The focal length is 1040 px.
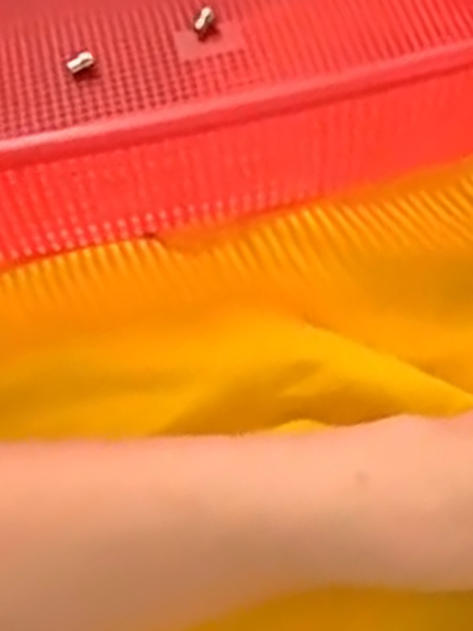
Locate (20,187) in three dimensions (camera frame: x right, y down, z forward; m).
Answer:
(-0.072, -0.043, 0.353)

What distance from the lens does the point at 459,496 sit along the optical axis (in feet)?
0.867

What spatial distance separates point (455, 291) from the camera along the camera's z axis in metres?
0.349

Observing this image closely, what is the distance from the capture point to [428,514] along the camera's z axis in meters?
0.265

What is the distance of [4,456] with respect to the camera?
0.930 feet

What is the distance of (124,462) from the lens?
28.0cm

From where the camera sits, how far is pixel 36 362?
1.107 ft

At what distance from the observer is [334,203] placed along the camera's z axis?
376 mm

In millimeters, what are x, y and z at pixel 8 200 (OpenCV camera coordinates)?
(-77, -39, 355)

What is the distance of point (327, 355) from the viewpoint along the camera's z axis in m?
0.320

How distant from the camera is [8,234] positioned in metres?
0.362

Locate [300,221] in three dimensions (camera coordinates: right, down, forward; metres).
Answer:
(0.023, -0.033, 0.372)
